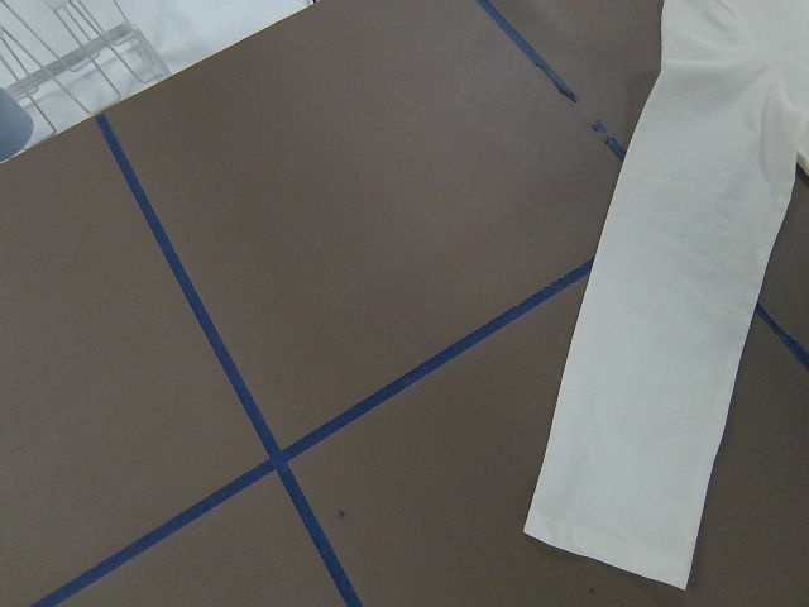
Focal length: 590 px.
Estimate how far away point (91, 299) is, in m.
0.526
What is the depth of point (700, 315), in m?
0.489
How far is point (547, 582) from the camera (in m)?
0.428
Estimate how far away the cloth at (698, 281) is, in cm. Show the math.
Real span ≈ 13.5 cm
Edges: (597, 254), (757, 298)
Span in the image = √((757 − 597)² + (298 − 254)²) = 166 px
Depth = focal length × real span ÷ span in the image = 590 × 13.5 ÷ 166 = 48.0 cm
